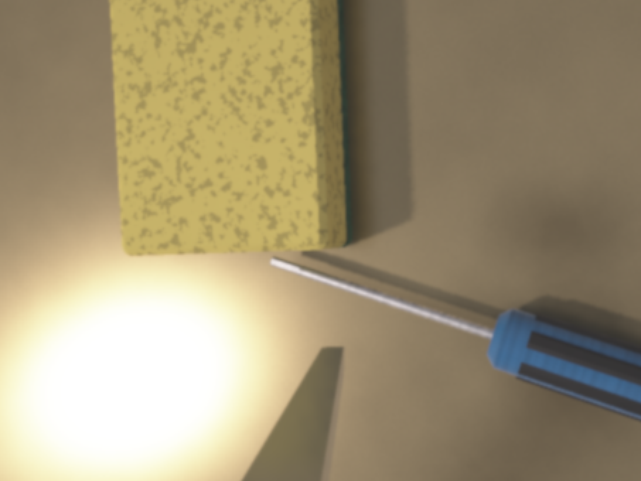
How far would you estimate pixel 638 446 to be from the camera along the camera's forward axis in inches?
7.89

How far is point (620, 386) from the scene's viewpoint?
0.184m

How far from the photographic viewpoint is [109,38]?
10.10 inches

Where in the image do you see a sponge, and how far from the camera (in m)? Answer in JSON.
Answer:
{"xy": [231, 77], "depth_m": 0.210}

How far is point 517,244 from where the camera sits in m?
0.211

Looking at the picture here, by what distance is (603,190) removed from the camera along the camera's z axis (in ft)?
0.666

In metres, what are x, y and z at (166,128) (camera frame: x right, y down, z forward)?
(-0.046, -0.034, 0.218)

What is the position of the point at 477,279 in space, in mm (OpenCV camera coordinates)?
(50, 12, 216)

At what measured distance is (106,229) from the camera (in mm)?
258

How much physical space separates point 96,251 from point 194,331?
48 millimetres

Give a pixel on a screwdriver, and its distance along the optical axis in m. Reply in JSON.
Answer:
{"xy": [544, 352], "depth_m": 0.191}

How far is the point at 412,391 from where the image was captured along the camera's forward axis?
0.731 ft

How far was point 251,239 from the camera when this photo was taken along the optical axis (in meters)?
0.209
